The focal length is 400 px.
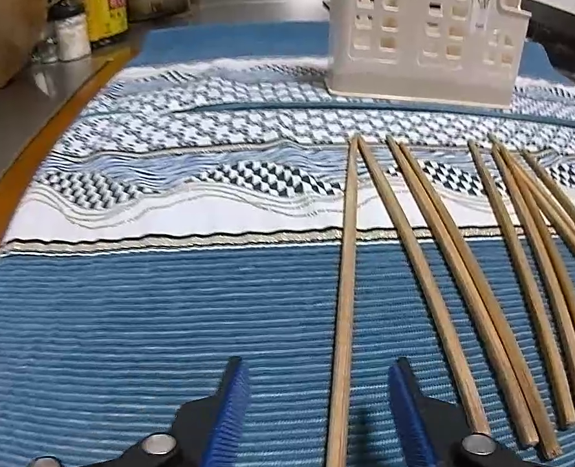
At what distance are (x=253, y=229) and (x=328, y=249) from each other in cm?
4.3

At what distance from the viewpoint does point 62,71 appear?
22.21 inches

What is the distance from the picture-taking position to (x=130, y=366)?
0.154m

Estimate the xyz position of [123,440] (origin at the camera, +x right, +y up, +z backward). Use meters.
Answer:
(-0.065, -0.077, -0.129)

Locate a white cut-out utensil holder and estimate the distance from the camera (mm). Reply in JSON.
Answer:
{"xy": [422, 37], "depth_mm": 309}

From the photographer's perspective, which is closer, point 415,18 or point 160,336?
point 160,336

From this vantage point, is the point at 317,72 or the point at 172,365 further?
the point at 317,72

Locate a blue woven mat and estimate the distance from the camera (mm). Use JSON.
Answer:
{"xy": [121, 341], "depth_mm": 163}

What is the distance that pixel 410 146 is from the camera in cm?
29.0

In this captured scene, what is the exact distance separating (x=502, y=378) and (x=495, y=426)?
0.022 meters

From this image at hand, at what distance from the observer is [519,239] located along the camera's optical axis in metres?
0.205

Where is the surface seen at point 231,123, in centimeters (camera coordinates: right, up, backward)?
(-4.5, 8.8, -30.8)

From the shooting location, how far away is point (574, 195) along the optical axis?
25.1 centimetres

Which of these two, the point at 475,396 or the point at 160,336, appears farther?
the point at 160,336

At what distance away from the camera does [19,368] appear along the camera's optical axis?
0.149 metres

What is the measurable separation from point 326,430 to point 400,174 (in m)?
0.180

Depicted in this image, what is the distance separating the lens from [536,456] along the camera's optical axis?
0.117 metres

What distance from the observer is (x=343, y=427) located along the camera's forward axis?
0.131 metres

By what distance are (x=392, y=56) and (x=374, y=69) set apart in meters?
0.021
